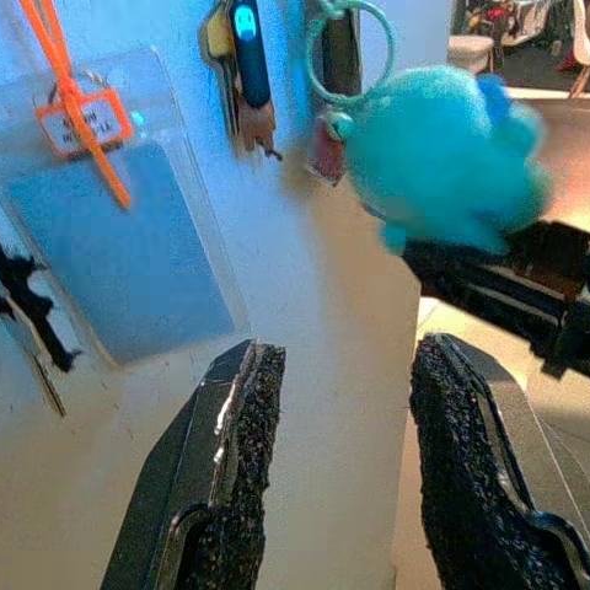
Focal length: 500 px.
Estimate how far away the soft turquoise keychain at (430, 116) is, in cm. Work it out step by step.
Real span ≈ 7.0 cm
Endpoints: (345, 159), (500, 82)
Span in pixels = √((500 − 345)² + (159 − 82)²) = 173 px
Distance from the camera = focal length × real span ÷ span in pixels = 500 × 7.0 ÷ 173 = 20.2 cm
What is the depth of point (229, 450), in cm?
7.6
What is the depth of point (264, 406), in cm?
9.4
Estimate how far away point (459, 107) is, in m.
0.198
